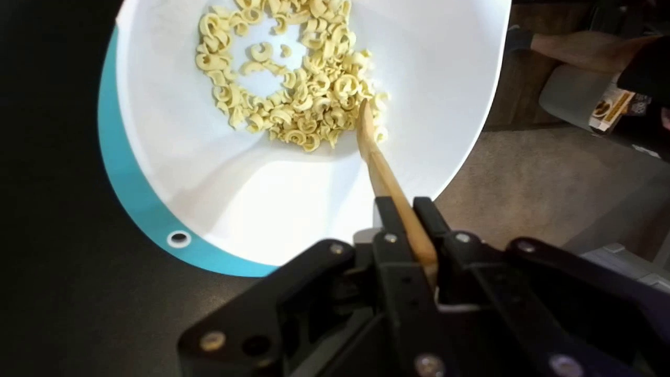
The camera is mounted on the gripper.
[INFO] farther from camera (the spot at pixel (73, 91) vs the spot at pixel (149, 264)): the spot at pixel (149, 264)
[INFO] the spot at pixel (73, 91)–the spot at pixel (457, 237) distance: 35 cm
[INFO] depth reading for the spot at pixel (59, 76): 32 cm
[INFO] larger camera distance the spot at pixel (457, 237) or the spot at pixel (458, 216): the spot at pixel (458, 216)
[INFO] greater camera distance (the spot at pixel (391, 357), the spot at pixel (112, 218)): the spot at pixel (112, 218)
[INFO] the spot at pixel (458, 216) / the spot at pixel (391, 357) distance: 181 cm
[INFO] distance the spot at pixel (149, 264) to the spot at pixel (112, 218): 7 cm
